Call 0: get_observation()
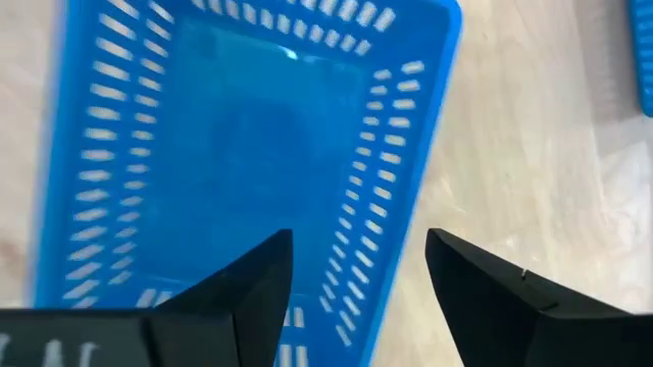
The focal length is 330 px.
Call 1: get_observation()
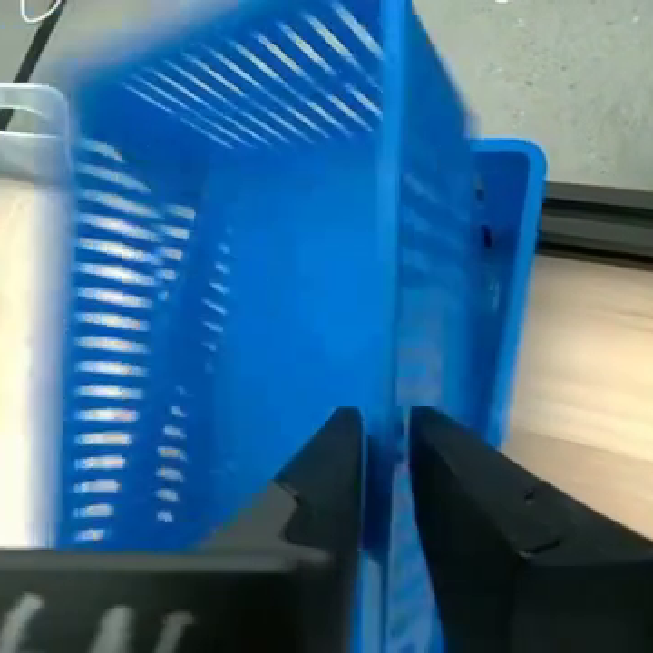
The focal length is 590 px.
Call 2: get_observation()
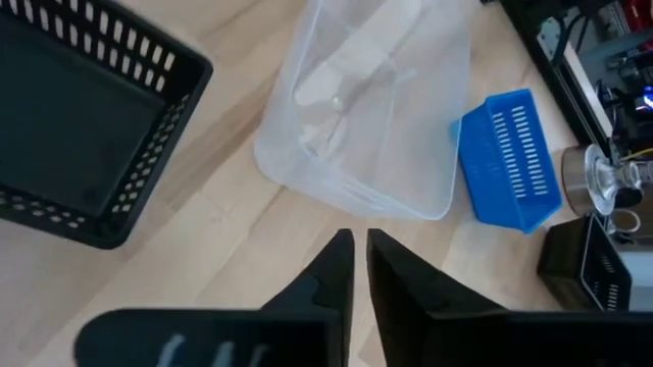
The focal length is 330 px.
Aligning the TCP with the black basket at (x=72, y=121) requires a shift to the left.
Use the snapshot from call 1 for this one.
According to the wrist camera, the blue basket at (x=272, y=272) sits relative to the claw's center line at 0.005 meters up.
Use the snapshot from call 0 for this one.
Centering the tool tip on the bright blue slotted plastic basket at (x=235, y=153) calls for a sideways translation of 0.053 meters left.
